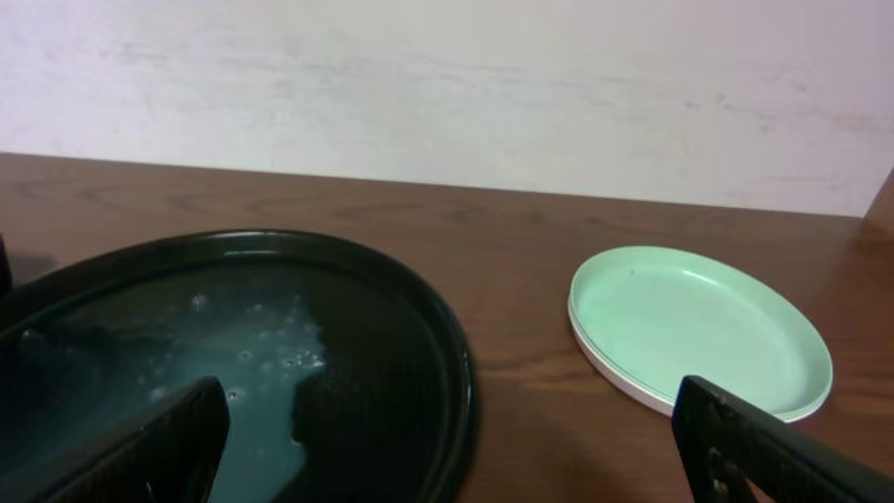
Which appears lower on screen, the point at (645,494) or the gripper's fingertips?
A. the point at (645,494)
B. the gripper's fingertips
A.
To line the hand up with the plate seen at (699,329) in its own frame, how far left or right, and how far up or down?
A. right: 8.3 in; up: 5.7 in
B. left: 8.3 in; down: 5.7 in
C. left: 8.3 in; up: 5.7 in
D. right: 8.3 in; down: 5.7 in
D.
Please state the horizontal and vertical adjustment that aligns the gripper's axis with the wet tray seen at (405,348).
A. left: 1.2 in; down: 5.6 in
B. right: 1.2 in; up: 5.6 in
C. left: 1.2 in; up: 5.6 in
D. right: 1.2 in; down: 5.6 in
A.
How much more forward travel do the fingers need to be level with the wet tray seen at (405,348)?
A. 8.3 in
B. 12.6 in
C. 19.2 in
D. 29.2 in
A.
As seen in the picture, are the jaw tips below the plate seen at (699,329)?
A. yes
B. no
A.
